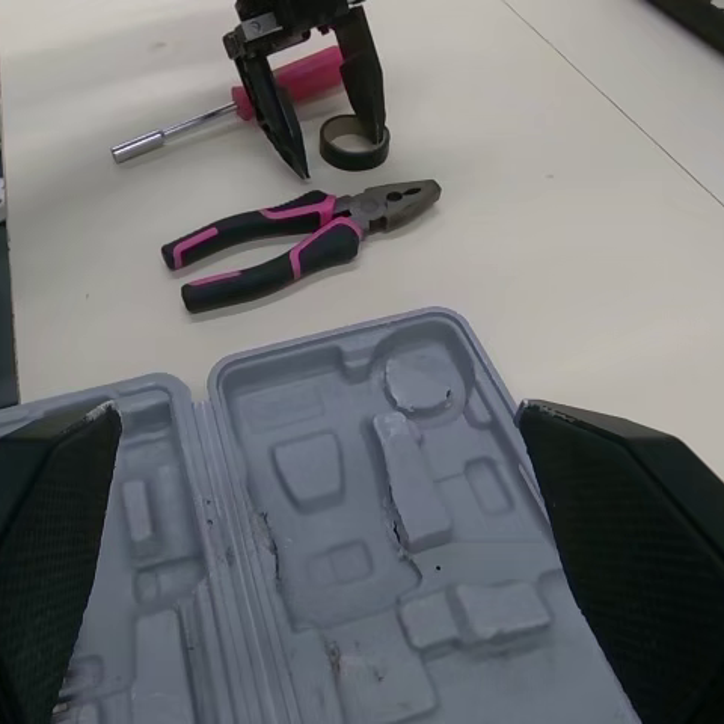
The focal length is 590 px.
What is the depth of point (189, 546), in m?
0.224
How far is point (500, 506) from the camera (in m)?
0.228
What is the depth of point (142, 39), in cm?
46.2
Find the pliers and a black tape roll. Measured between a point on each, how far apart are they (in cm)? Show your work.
Pliers: pixel (341, 222), depth ≈ 30.6 cm
Black tape roll: pixel (344, 159), depth ≈ 35.5 cm
Gap in the image plane ≈ 5.0 cm
Depth gap = 35.5 - 30.6 = 4.9 cm
Total distance = √(gap in the image plane² + depth gap²) = √(5.0² + 4.9²) = 7.0 cm
